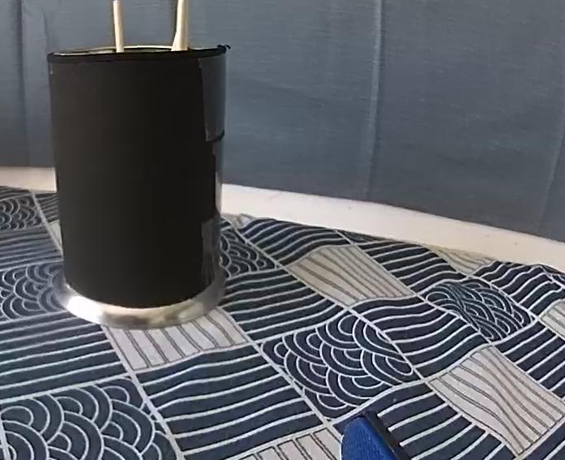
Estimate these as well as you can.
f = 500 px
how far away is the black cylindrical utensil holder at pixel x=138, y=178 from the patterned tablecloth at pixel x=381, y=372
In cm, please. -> 17.1 cm.
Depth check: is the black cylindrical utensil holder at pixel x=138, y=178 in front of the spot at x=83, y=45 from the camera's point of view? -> Yes.
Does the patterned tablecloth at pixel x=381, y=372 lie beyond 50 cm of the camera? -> No.
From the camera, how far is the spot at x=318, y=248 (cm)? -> 40.1 cm.
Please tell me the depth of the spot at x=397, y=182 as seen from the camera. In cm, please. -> 49.8 cm.
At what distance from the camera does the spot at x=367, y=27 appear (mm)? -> 445 mm.
